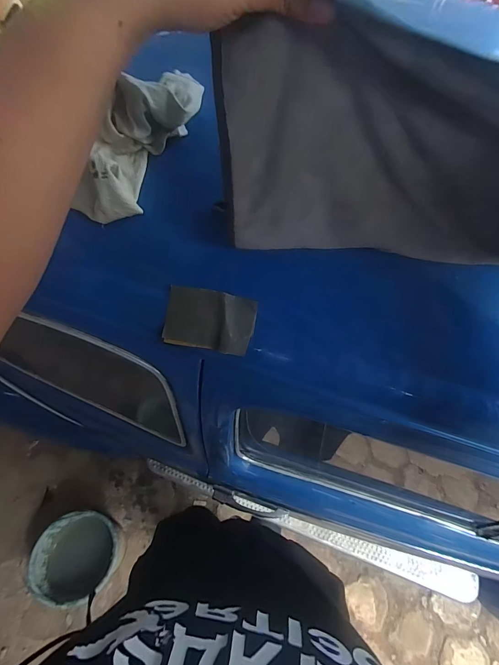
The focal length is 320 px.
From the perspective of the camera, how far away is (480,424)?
0.337 m

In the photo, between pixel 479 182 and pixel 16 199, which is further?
pixel 479 182

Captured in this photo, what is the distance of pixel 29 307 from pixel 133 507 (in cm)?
136.5

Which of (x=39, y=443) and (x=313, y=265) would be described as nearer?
(x=313, y=265)

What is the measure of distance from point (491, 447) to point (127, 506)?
1.517m

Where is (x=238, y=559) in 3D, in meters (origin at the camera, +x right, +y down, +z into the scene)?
(-0.015, 0.361, 0.519)

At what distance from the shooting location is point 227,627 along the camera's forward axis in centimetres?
25.8

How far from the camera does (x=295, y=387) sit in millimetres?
384

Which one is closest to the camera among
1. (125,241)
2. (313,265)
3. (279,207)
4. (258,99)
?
(258,99)

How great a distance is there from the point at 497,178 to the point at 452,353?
0.175 m

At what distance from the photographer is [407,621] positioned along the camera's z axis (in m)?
1.187

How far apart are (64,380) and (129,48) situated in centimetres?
176.1

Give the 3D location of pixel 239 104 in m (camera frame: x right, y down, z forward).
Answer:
(-0.007, -0.187, 0.257)

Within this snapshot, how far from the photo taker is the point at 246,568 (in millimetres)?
509

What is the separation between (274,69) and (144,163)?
0.225m

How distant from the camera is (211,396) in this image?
0.439 metres

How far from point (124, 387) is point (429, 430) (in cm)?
179.4

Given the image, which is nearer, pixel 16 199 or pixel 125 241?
pixel 16 199

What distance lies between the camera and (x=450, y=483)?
155.6cm

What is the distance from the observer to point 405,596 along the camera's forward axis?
1219mm

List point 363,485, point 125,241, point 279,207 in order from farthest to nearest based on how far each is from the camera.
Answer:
point 363,485 > point 125,241 > point 279,207

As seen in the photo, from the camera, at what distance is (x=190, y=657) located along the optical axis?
0.228 meters

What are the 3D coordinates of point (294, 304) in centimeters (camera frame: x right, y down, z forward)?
(5.5, -3.4, 38.3)
